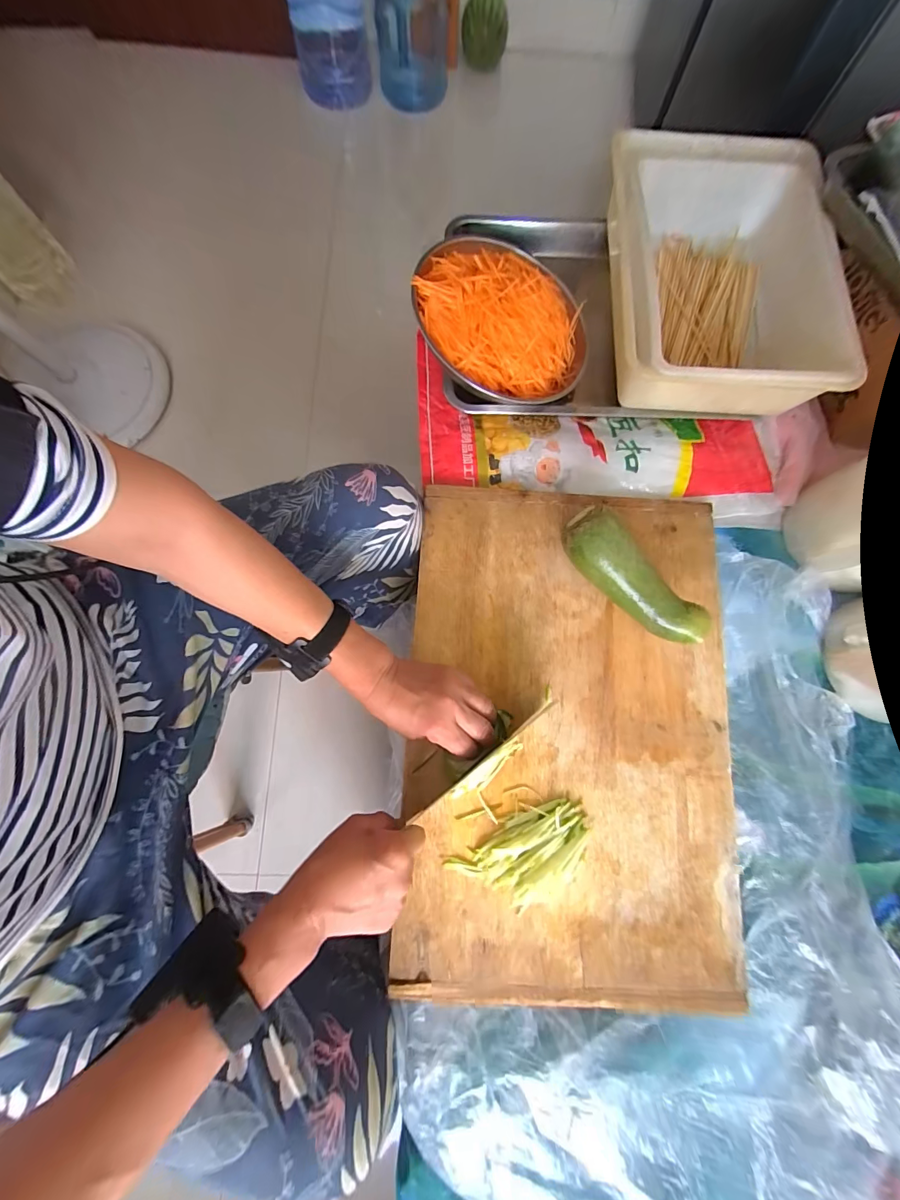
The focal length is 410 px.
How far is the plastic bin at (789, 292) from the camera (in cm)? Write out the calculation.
Endpoints: (737, 136), (737, 416)
Actual span ≈ 36.9 cm
Span in pixels = 416 - 136 = 280 px
Depth = focal length * actual span / span in pixels = 410 * 36.9 / 280 = 54.0 cm
